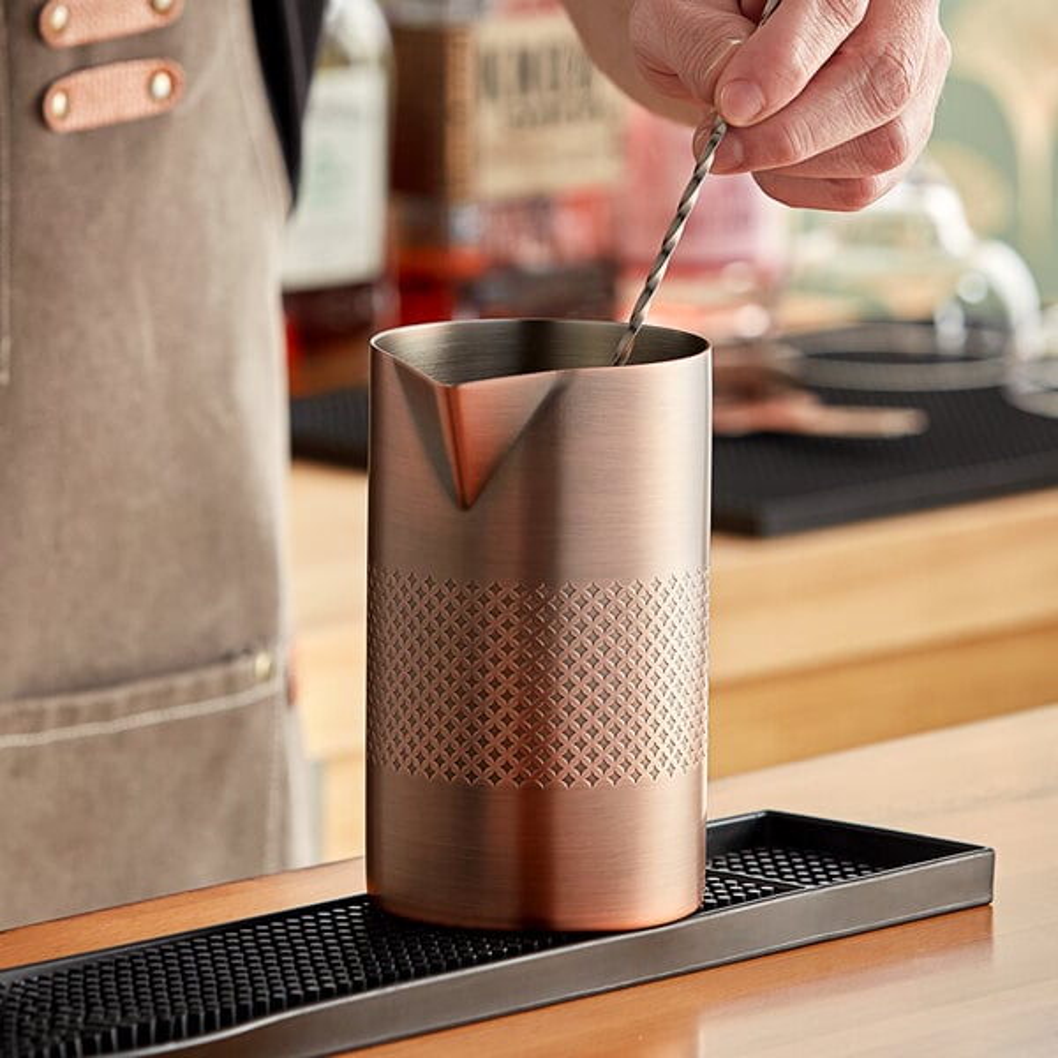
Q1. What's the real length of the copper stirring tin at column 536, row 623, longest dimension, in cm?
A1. Approx. 16 centimeters

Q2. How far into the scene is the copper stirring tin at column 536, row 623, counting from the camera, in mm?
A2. Approx. 1001 millimeters

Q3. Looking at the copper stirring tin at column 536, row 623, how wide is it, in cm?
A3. Approx. 9 centimeters

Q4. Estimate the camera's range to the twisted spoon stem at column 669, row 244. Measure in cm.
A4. Approx. 102 centimeters

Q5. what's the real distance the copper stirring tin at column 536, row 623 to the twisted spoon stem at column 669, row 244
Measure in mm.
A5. Approx. 109 millimeters

